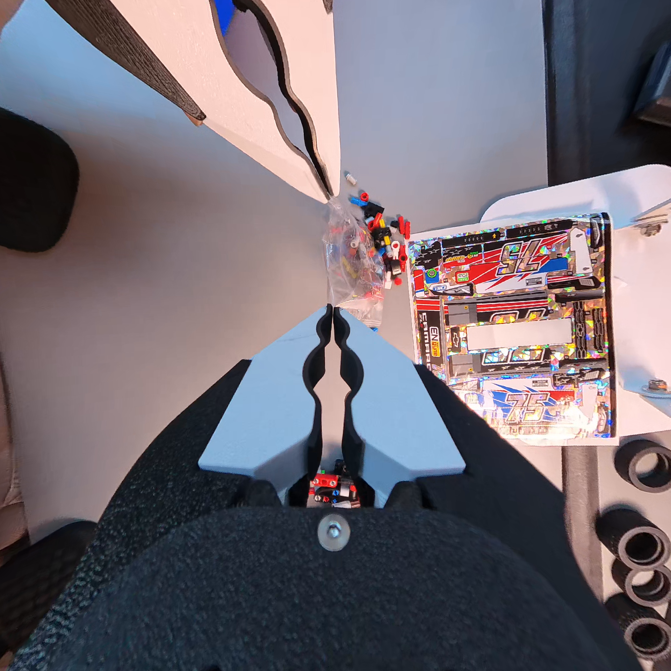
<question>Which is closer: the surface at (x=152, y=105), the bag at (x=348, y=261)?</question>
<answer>the bag at (x=348, y=261)</answer>
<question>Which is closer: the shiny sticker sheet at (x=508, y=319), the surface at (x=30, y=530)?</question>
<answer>the shiny sticker sheet at (x=508, y=319)</answer>
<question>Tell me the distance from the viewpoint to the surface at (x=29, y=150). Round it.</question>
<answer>~27 centimeters</answer>
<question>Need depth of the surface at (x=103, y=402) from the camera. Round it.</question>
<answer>~31 centimeters</answer>
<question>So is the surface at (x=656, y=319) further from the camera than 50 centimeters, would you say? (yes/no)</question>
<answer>no</answer>
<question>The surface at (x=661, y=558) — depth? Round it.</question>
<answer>~24 centimeters</answer>
